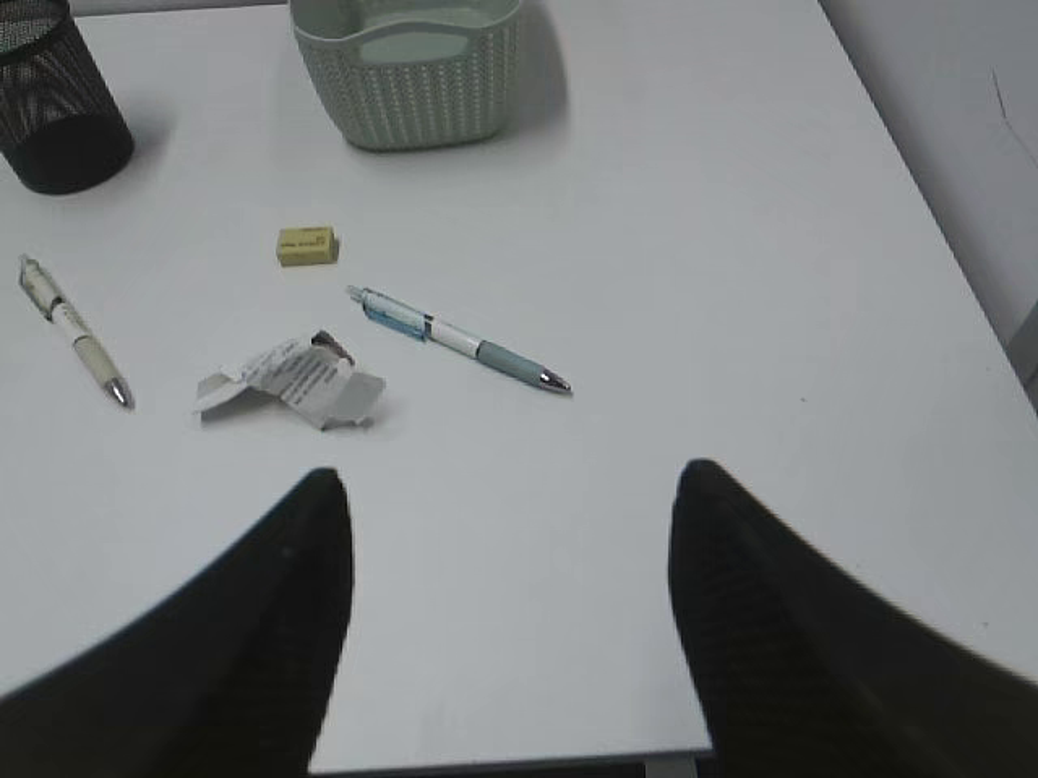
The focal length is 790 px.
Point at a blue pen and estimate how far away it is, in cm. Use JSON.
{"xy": [383, 308], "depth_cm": 45.4}
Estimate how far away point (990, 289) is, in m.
0.479
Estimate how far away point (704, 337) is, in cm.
44.1
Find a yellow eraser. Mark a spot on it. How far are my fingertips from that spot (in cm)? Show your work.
Where the fingertips would meet: at (514, 524), depth ~ 12.1 cm
Yellow eraser: at (300, 243), depth ~ 48.3 cm
Ahead = object depth - fingertip depth = 48.3 - 12.1 = 36.2 cm
Right of the fingertips ~ -13.3 cm
Down from the fingertips ~ -9.5 cm
Distance = sqrt(ahead**2 + right**2 + down**2) = sqrt(36.2**2 + (-13.3)**2 + (-9.5)**2) = 39.7 cm
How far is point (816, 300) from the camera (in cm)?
45.4
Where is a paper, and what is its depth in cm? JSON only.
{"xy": [312, 373], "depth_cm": 39.5}
